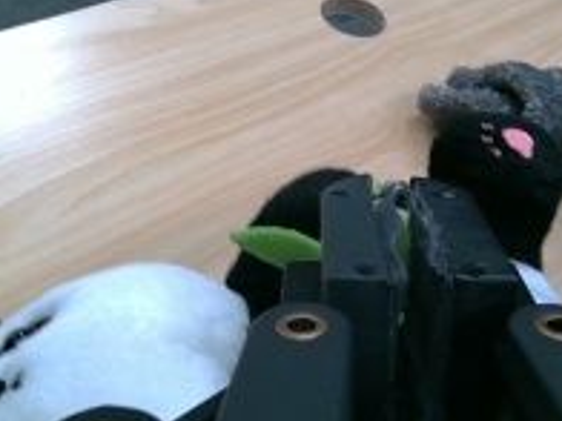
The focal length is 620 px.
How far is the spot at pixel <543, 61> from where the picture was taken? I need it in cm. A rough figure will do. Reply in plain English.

The estimated depth of the spot at pixel <543, 61> from the camera is 46 centimeters.

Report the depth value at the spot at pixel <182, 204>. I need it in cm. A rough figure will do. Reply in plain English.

The z-distance from the camera to the spot at pixel <182, 204> is 33 centimeters.

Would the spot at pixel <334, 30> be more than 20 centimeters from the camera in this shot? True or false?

True.

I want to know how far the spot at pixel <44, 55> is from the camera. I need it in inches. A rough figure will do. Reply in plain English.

Seen from the camera, the spot at pixel <44, 55> lies at a depth of 15 inches.

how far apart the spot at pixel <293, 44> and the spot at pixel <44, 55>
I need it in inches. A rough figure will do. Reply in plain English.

distance from the spot at pixel <293, 44> to the spot at pixel <44, 55> is roughly 6 inches

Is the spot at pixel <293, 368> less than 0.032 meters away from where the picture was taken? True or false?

False.

